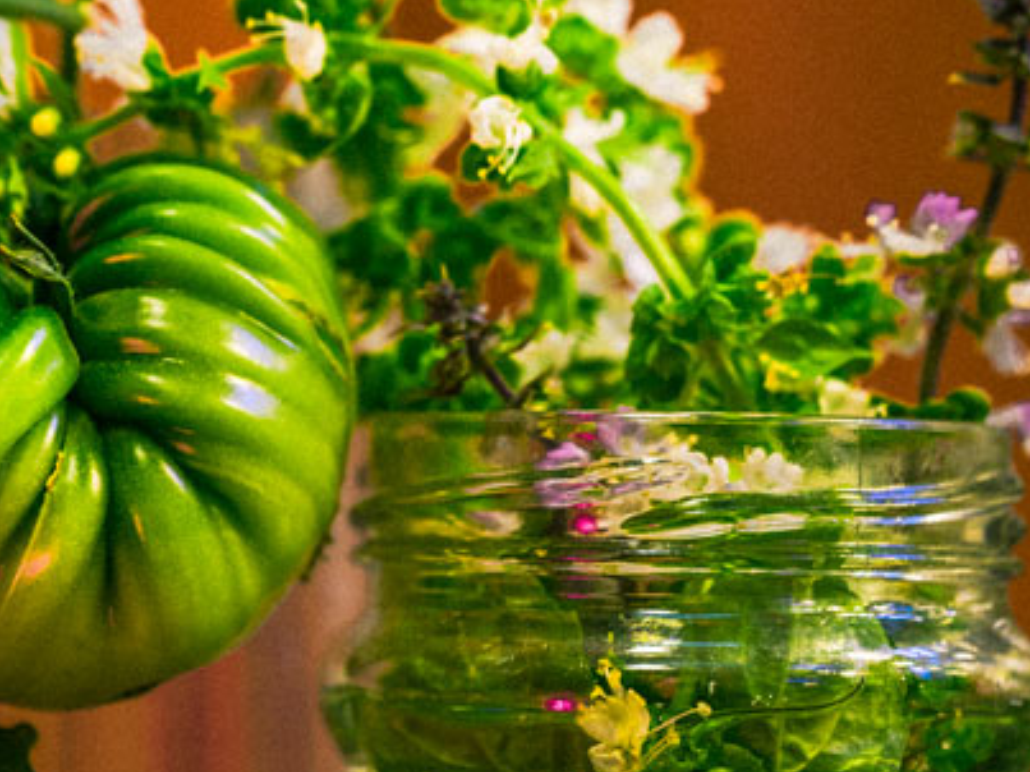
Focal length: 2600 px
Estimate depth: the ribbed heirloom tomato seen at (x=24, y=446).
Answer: 24.6 cm.
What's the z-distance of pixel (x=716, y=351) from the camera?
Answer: 26.5 cm.
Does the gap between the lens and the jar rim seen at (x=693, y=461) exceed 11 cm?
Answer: Yes.
